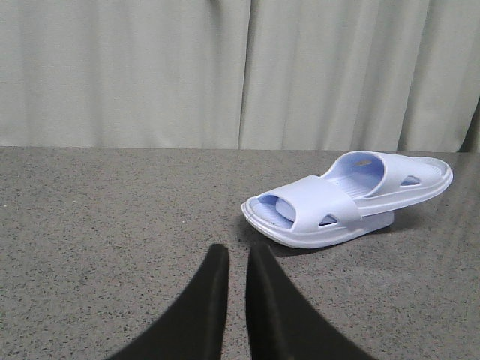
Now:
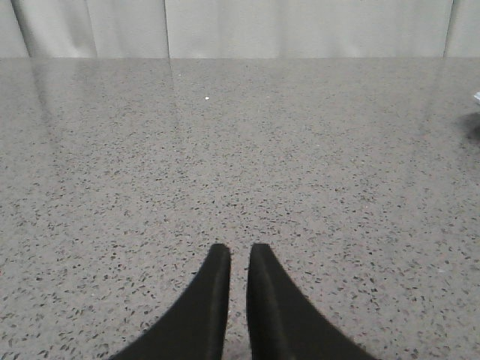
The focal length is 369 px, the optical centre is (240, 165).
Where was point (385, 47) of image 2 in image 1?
[191, 141]
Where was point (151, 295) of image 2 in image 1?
out of view
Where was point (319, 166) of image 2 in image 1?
[111, 288]
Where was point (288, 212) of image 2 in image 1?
[71, 352]
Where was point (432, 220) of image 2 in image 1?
hidden
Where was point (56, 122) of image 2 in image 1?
out of view
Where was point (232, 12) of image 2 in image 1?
[42, 105]
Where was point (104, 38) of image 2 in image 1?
out of view
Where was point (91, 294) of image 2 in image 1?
out of view
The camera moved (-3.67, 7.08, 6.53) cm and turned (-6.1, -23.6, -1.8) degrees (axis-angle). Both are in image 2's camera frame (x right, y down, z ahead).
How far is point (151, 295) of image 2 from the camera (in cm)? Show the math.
Match in image 1: out of view, so can't triangulate
Depth ≈ 18.7 cm
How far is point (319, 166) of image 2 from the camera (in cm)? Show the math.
Match in image 1: (111, 288)
Lens distortion: small
Corrected for the turn = (111, 288) rotated by (6.1, 23.6, 1.8) degrees = (266, 238)
Shift in y = 238 − 166 = 72 px
Pixels from centre = 238 − 165 = 73 px
Depth = (focal length × move down − pixels from centre × move ahead) ÷ shift = (369 × 7.08 − 73 × 6.53) ÷ 72 = (2612.52 − 476.69) ÷ 72 = 2135.83 ÷ 72 = 29.7 cm
